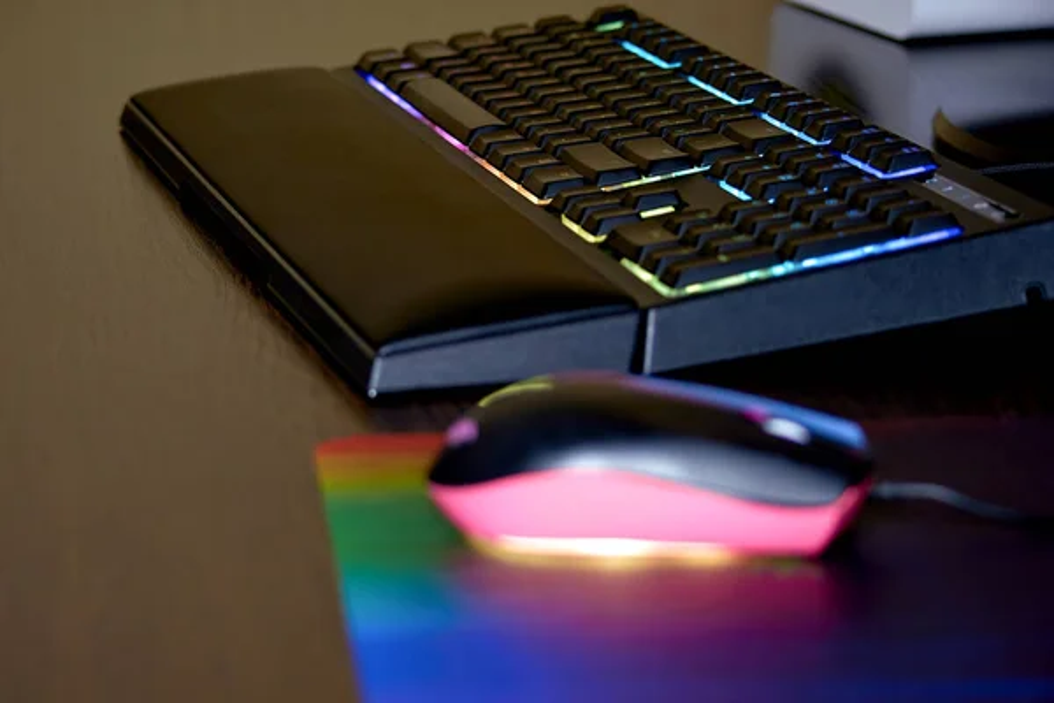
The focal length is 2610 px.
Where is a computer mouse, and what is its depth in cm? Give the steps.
Pixel: (647, 471)
Edges: (433, 464), (868, 478)
Span in pixels = sqrt((868 - 433)^2 + (478 - 464)^2) = 435 px
Actual span: about 13.4 cm
Depth = focal length * actual span / span in pixels = 2610 * 13.4 / 435 = 80.4 cm
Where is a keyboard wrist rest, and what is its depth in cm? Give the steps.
Pixel: (369, 224)
Edges: (134, 97), (626, 361)
Span in pixels = sqrt((626 - 134)^2 + (361 - 97)^2) = 558 px
Actual span: about 21.5 cm
Depth = focal length * actual span / span in pixels = 2610 * 21.5 / 558 = 100.6 cm
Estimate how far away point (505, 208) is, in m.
1.006
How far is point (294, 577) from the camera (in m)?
0.797
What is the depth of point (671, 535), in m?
0.807
